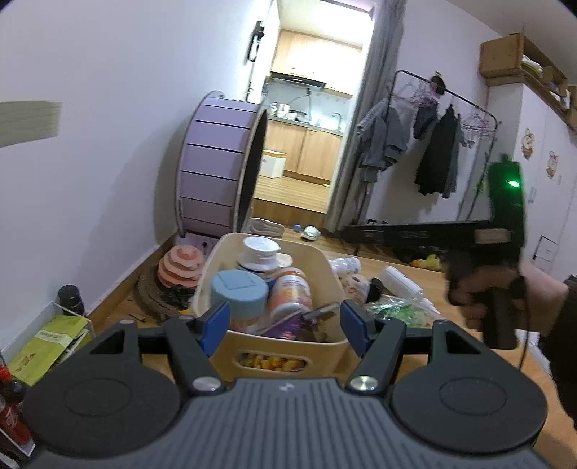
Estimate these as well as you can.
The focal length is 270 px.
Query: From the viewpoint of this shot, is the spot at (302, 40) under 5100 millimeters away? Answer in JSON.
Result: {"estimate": true}
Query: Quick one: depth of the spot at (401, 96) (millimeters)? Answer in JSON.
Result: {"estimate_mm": 1723}
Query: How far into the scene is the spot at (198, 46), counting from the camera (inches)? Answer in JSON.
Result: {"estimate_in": 39.5}
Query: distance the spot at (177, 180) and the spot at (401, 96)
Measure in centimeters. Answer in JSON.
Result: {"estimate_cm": 174.5}
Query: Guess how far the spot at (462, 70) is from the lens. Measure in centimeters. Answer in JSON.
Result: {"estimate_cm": 166.0}
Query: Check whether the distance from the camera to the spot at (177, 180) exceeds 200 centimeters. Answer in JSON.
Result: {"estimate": false}
